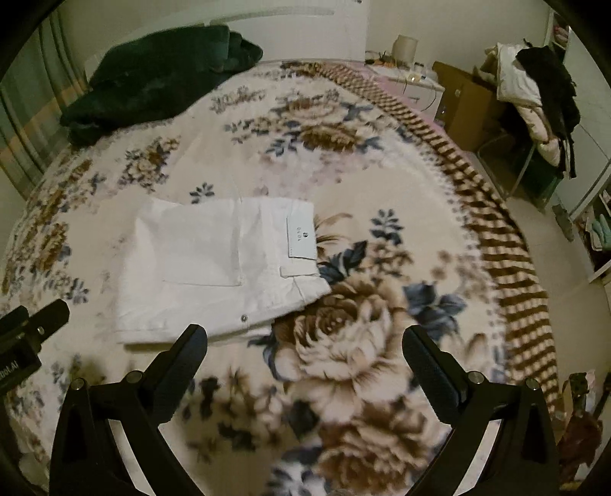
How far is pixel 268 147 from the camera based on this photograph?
1.971ft

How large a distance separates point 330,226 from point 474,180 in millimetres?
482

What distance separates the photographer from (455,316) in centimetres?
34.6

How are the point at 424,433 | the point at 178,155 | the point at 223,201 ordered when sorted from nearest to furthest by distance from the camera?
1. the point at 424,433
2. the point at 223,201
3. the point at 178,155

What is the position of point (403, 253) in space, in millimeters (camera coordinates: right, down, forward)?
(182, -10, 410)

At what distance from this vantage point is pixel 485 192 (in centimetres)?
49.8

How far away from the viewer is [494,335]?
323 mm

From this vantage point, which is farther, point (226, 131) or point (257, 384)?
point (226, 131)

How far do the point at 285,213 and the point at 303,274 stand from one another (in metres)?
0.12

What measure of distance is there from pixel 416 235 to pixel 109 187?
0.90m

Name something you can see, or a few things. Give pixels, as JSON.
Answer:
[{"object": "cardboard box", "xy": [470, 102]}, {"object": "nightstand", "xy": [412, 80]}]

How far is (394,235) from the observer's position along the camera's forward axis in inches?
16.90

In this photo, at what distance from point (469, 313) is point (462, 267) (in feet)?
0.31

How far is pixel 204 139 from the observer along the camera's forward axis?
0.65m

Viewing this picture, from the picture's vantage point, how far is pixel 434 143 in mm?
614

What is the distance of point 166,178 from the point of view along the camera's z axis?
55.0cm

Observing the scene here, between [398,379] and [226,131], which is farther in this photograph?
[226,131]

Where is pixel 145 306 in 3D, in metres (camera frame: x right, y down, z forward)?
(-0.254, 0.075, 0.304)
